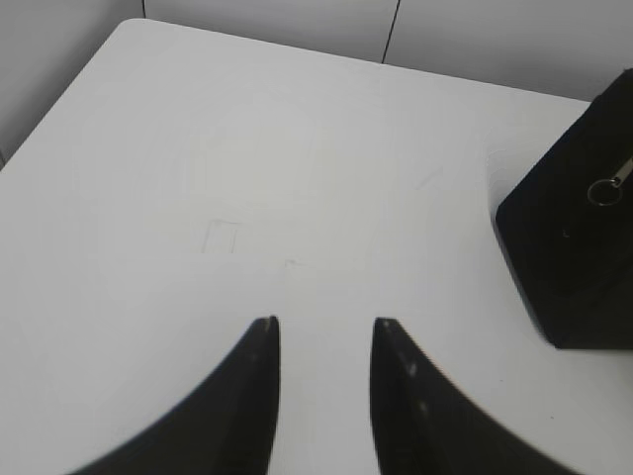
The distance from the fingertips to the bag located at x=579, y=238 is 33.2 cm.
